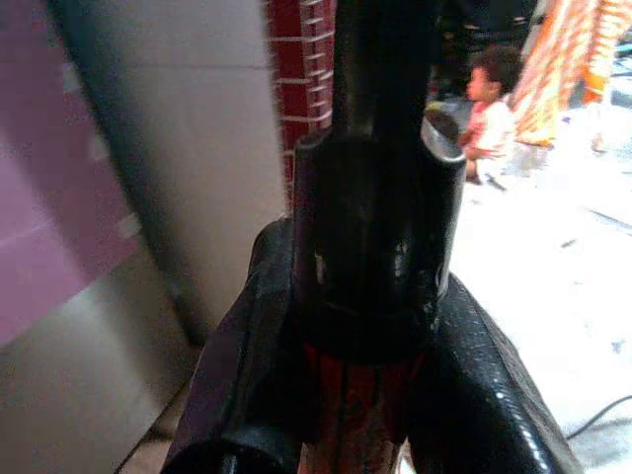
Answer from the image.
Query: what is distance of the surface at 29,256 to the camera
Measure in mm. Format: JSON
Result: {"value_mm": 524}
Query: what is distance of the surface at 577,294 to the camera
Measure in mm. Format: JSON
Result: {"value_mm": 1127}
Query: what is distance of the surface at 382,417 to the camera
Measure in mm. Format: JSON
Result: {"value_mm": 65}
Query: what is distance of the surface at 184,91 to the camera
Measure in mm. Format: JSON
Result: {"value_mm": 605}
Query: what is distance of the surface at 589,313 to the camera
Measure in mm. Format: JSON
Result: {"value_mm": 1071}
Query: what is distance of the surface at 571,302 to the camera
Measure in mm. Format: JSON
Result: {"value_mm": 1105}
